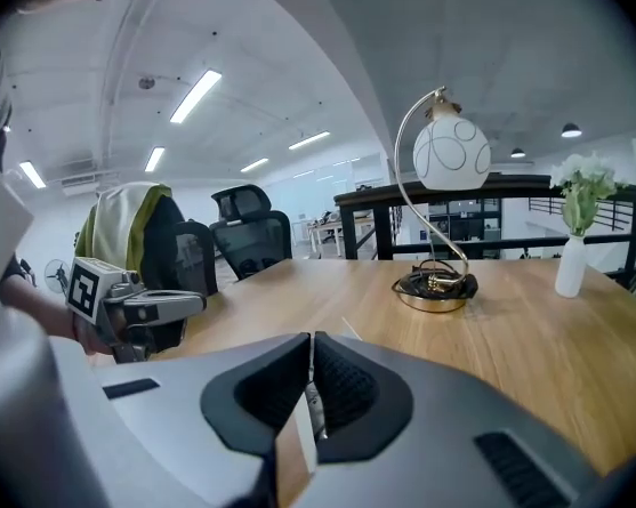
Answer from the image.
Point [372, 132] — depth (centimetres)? 401.7
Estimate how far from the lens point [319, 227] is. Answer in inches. 95.4
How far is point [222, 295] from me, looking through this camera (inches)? 20.6
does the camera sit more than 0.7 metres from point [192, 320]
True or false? false
